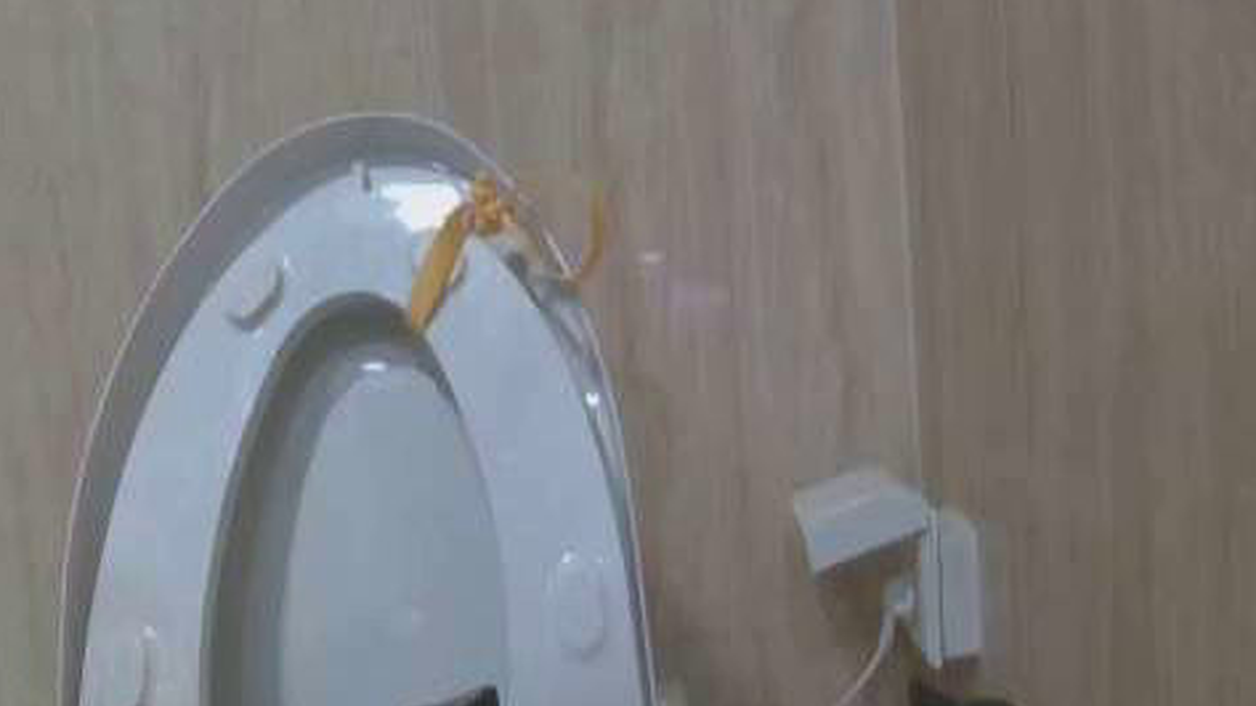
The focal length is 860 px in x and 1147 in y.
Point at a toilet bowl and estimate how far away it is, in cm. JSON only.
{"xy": [343, 521], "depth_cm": 62.3}
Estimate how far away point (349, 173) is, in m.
0.65
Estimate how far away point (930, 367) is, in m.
0.88
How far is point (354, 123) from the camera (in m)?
0.64
